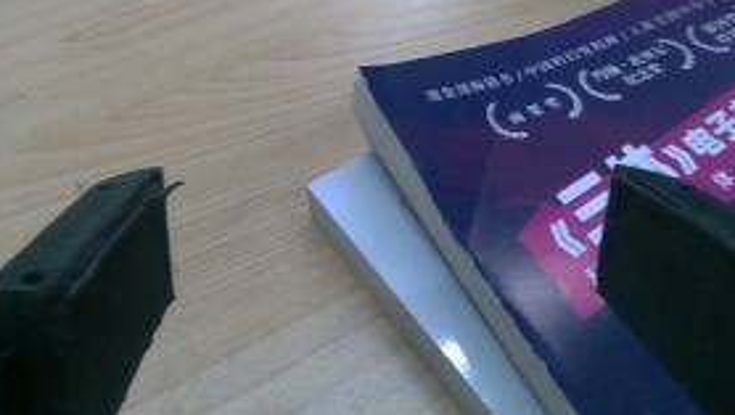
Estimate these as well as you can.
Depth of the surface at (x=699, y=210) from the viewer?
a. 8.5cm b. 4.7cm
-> a
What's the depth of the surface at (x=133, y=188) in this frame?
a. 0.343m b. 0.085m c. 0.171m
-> b
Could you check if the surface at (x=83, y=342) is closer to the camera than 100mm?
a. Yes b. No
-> a
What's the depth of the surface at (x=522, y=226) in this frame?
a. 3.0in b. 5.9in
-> b
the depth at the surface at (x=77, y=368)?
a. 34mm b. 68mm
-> b
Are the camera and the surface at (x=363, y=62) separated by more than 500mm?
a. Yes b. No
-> b
